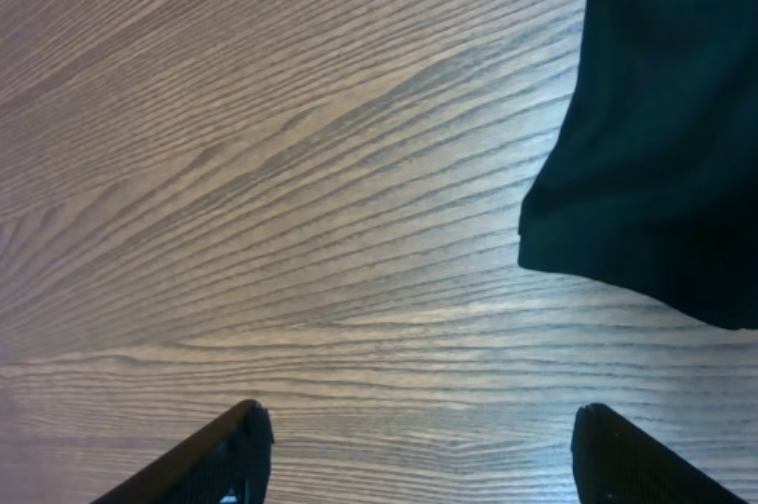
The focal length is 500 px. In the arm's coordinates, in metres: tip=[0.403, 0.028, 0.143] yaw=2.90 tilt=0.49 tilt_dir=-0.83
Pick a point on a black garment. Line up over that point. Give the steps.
Black garment: at (721, 199)
Where the gripper would land: (553, 274)
Gap right in the image ≈ 0.064 m
Gap up in the image ≈ 0.037 m
Image right, in the arm's axes = (cos(yaw), sin(yaw)) = (cos(2.90), sin(2.90)) = (-0.971, 0.239)
Image up, in the arm's axes = (-sin(yaw), cos(yaw)) = (-0.239, -0.971)
Move = gap right · image right + gap up · image up = 0.064 · (-0.971, 0.239) + 0.037 · (-0.239, -0.971) = (-0.071, -0.021) m
Target = tip + move = (0.403, 0.028) + (-0.071, -0.021) = (0.332, 0.007) m
Distance to move = √((-0.071)² + (-0.021)²) = 0.074 m
Lined up before moving (within 0.02 m)? 0.074 ≥ 0.02, so no
